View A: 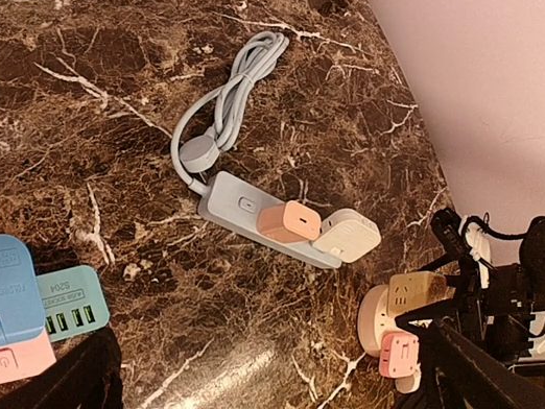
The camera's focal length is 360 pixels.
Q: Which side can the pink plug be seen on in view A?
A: right
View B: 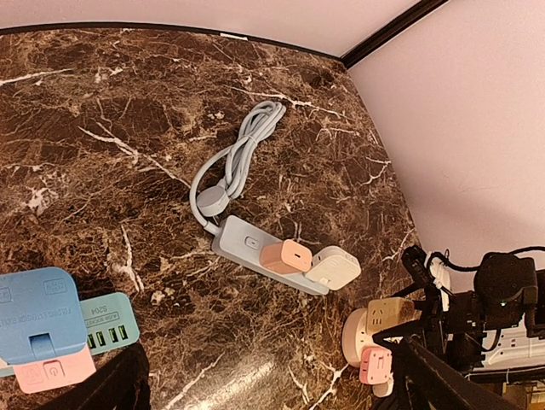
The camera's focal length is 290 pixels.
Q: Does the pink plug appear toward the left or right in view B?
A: right
